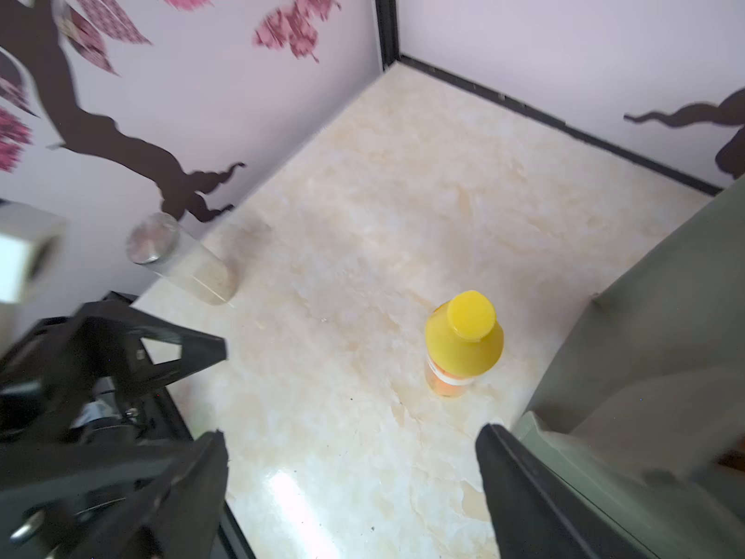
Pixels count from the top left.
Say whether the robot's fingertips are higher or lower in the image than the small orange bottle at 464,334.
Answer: Lower
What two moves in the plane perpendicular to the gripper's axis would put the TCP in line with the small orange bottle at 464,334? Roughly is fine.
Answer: Right: 6 centimeters and down: 3 centimeters
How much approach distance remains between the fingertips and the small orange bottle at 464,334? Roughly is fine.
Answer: 9 centimeters
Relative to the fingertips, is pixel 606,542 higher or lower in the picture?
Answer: Lower
